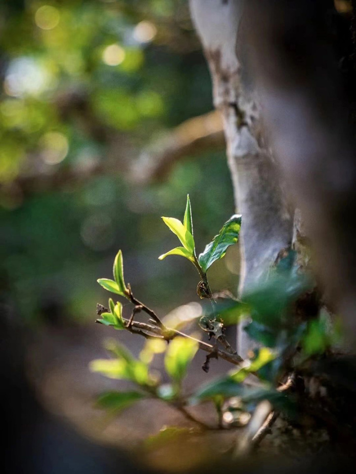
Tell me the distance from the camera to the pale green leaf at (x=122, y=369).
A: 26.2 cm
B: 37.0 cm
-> B
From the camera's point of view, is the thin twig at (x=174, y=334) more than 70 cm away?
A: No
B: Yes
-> A
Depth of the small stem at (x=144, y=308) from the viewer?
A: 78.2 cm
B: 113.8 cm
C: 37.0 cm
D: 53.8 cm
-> C
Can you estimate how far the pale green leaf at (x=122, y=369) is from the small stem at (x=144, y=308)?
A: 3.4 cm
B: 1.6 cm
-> A
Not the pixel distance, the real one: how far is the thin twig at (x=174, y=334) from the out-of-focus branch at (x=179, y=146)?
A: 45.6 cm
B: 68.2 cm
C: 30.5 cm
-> B
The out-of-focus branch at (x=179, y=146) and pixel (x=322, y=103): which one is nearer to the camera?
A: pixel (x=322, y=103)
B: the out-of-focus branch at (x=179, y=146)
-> A
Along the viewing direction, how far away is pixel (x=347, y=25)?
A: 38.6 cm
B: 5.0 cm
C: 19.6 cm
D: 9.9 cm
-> A
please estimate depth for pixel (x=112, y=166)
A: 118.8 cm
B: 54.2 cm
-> A
